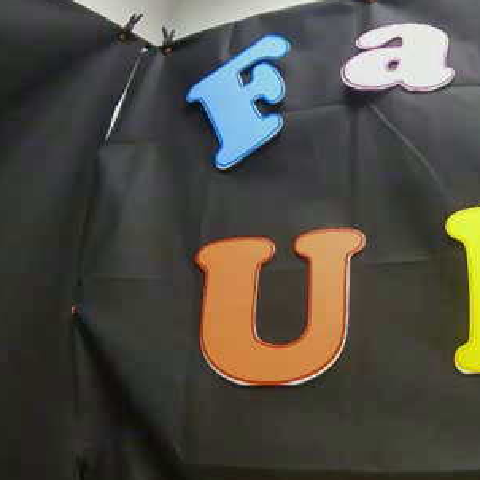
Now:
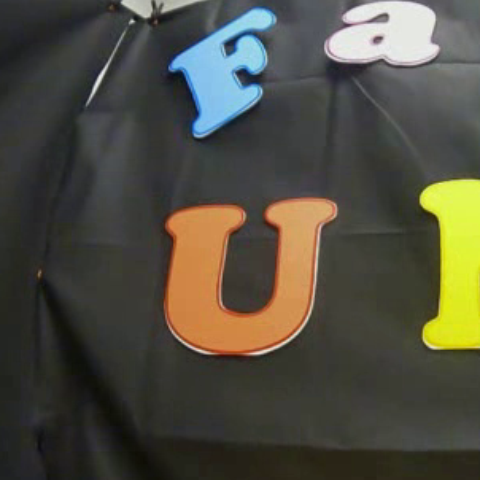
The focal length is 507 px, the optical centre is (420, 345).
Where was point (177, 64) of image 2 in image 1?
[194, 94]
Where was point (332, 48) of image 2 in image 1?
[349, 75]
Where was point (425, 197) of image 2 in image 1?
[450, 224]
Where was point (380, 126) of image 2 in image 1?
[401, 153]
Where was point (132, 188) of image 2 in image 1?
[160, 221]
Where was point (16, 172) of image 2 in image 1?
[41, 208]
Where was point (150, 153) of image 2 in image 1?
[174, 186]
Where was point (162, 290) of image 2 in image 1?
[197, 322]
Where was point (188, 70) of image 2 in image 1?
[206, 100]
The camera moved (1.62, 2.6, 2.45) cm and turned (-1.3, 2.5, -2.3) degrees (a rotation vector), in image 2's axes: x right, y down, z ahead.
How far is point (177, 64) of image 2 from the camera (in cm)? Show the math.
In image 1: (194, 94)
Lens distortion: too large to triangulate
Depth ≈ 80.9 cm
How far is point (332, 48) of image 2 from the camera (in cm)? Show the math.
In image 1: (349, 75)
Lens distortion: too large to triangulate
Depth ≈ 80.6 cm
